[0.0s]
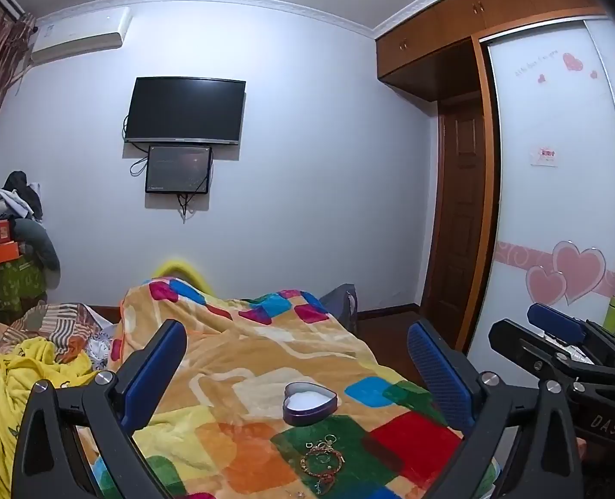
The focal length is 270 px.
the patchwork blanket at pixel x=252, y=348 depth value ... 0.6 m.
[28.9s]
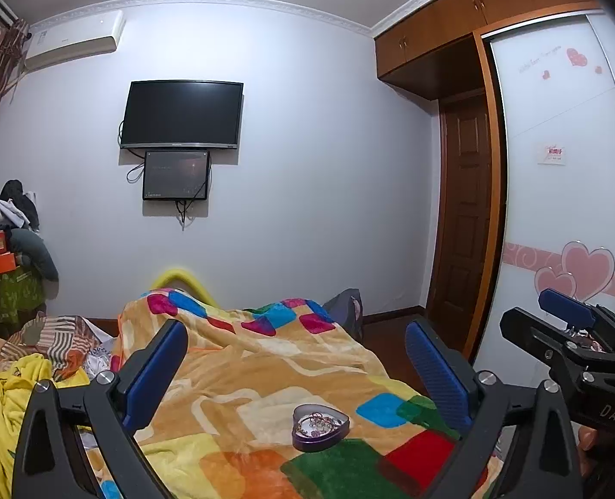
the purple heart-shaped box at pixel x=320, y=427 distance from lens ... 0.4 m.
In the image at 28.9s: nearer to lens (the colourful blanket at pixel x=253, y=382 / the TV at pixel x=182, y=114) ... The colourful blanket.
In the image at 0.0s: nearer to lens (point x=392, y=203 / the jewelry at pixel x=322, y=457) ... The jewelry at pixel x=322, y=457.
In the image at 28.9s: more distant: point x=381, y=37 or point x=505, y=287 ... Point x=381, y=37.
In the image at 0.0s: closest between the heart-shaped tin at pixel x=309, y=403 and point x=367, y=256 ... The heart-shaped tin at pixel x=309, y=403.
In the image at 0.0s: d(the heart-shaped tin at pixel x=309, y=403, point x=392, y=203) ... 1.9 m.
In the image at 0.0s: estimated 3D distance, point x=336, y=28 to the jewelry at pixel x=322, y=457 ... 2.5 m.
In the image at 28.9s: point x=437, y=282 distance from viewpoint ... 2.2 m.
